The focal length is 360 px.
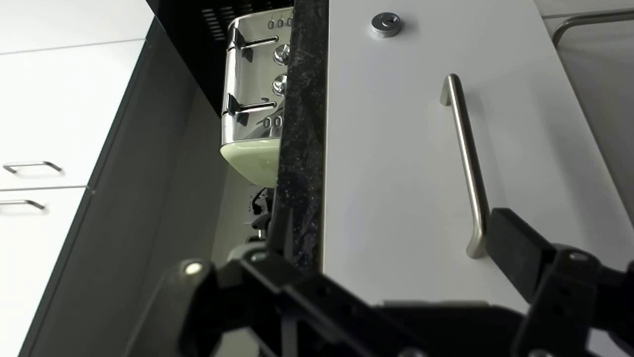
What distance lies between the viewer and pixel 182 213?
0.987 m

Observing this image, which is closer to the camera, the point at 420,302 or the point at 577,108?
the point at 420,302

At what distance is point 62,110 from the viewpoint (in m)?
0.807

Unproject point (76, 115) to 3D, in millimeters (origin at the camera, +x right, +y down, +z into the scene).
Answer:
(-531, -138, 793)

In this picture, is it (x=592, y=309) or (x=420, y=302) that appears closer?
(x=592, y=309)

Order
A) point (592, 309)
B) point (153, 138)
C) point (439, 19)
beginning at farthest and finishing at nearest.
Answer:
point (153, 138)
point (439, 19)
point (592, 309)

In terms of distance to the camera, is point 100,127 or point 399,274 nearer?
point 399,274

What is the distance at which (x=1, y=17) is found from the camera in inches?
41.48

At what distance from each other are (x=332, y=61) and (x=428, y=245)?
0.162 meters

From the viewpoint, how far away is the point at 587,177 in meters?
0.209

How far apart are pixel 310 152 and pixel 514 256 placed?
19.2 cm

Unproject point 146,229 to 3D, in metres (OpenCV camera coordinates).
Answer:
(-0.430, 0.125, 0.898)

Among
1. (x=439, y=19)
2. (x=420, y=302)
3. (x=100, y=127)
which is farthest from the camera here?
(x=100, y=127)

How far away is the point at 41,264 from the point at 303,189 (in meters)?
0.584

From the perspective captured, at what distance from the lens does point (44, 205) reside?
2.242 feet

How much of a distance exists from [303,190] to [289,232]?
153mm

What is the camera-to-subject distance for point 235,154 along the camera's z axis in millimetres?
582

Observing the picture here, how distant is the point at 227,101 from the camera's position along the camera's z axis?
1.933ft

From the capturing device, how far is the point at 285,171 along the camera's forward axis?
299 mm

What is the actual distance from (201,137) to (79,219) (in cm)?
48.3

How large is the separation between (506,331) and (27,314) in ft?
2.389

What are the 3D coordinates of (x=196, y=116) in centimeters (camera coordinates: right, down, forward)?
(-38.5, -19.5, 113.5)

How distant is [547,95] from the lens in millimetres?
241
